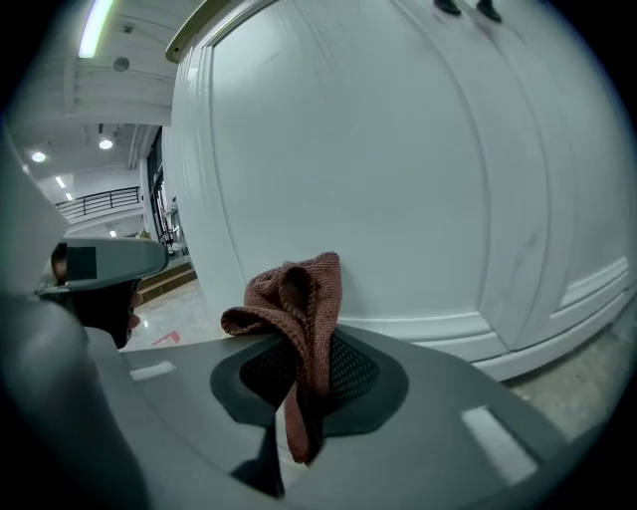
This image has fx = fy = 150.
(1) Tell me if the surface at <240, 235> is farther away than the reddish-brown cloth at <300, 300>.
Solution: yes
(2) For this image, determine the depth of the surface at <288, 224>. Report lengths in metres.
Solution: approx. 0.102 metres
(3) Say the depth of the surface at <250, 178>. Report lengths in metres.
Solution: approx. 0.100 metres
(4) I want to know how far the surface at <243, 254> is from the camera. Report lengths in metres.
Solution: approx. 0.127 metres
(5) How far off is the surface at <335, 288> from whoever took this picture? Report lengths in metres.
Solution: approx. 0.095 metres
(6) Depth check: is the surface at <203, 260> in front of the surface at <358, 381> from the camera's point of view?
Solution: no
